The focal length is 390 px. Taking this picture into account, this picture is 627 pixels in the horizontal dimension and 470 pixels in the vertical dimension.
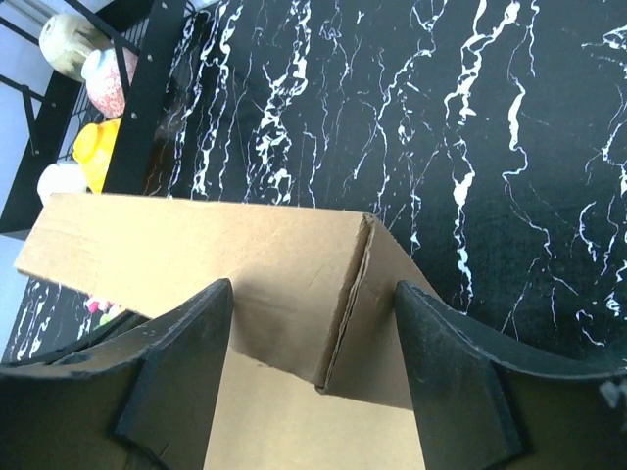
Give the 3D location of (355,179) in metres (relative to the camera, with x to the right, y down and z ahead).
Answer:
(0.035, -0.055, 0.358)

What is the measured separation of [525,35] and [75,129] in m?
0.726

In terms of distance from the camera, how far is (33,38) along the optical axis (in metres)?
0.702

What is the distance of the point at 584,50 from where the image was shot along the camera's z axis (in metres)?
0.282

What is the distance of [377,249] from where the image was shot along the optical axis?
0.139 meters

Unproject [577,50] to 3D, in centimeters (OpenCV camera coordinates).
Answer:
(19.5, -14.2, 28.4)

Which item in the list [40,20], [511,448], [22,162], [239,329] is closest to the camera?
[511,448]

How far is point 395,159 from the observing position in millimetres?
341

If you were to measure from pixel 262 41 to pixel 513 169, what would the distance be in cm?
36.9

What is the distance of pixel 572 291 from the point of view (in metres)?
0.244

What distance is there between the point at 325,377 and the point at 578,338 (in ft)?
0.634

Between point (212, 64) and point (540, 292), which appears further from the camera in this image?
point (212, 64)

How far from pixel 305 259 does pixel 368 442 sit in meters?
0.197

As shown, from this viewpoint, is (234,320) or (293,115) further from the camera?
(293,115)

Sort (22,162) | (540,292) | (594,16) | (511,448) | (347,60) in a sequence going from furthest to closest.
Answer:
(22,162) → (347,60) → (594,16) → (540,292) → (511,448)

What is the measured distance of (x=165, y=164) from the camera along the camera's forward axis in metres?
0.536

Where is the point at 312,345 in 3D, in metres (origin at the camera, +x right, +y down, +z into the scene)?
(-0.002, 0.035, 0.128)

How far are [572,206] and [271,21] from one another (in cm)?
42.8

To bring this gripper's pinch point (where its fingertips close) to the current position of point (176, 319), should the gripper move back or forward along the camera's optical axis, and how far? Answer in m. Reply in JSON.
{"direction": "back", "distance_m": 0.047}

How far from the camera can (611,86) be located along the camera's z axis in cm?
26.5

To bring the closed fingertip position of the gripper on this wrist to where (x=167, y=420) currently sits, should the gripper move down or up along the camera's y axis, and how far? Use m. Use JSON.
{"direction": "down", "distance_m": 0.021}

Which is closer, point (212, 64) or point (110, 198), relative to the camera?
point (110, 198)

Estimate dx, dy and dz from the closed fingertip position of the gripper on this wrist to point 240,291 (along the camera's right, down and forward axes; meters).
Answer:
(-0.028, 0.001, 0.002)

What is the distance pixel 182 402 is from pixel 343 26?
17.18 inches

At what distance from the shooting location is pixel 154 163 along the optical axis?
0.551 meters

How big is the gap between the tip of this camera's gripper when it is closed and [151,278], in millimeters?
84

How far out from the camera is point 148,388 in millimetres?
76
